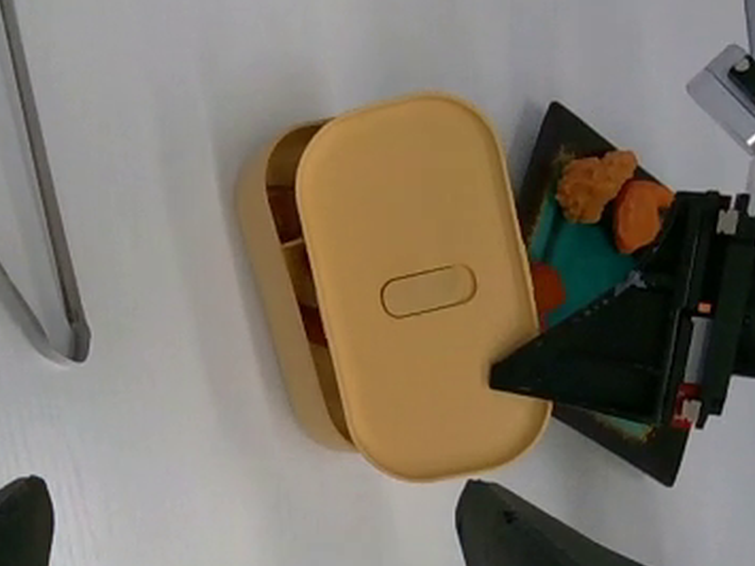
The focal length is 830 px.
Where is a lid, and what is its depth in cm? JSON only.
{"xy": [403, 181], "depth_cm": 41.4}
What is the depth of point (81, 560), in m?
0.427
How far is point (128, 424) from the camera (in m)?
0.440
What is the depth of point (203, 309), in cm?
46.1
